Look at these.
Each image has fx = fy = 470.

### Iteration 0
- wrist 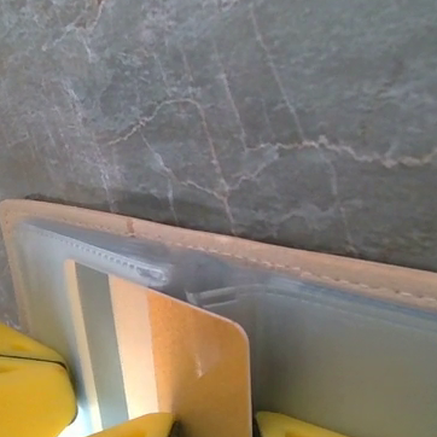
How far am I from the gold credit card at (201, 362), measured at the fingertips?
I estimate 0.019 metres.

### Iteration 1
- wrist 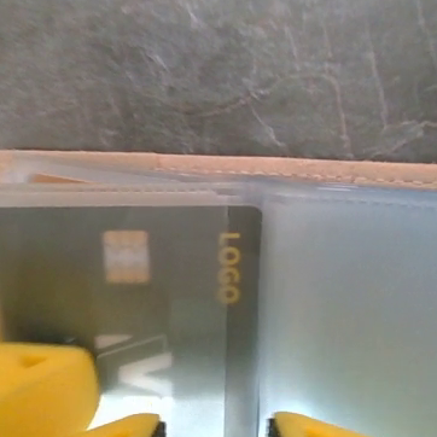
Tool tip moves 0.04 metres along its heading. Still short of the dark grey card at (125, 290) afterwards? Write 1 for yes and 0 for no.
0

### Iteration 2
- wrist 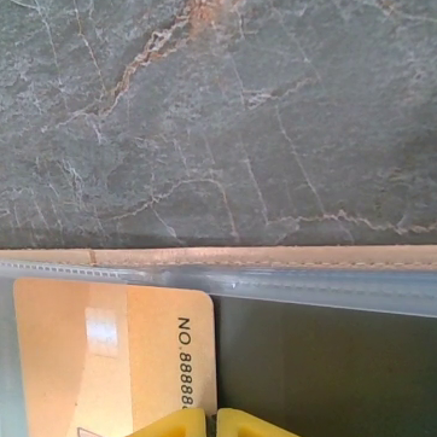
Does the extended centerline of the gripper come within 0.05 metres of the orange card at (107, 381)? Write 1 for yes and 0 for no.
1

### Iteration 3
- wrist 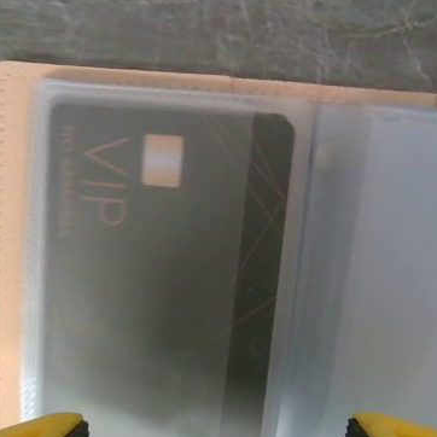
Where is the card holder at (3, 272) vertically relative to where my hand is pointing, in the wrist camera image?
0.015 metres up in the wrist view.
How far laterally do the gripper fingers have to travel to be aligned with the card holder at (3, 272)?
From here, 0.056 metres left.
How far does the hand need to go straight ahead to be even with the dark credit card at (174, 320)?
0.024 metres.

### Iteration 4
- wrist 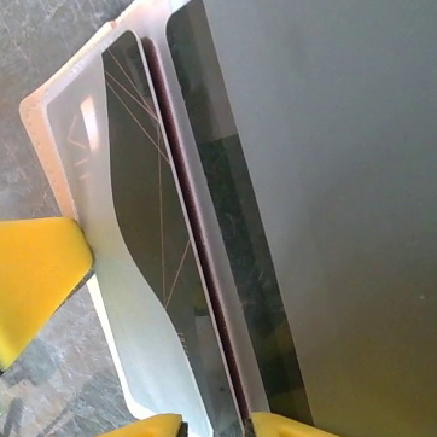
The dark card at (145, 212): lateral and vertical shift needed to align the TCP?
0.016 metres left and 0.035 metres up, roughly.
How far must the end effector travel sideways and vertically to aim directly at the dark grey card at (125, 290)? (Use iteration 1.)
The move is 0.018 metres left and 0.024 metres up.
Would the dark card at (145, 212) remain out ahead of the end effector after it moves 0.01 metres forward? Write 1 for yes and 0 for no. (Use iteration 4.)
1
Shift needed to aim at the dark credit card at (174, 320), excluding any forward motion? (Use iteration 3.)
About 0.010 metres left and 0.011 metres up.
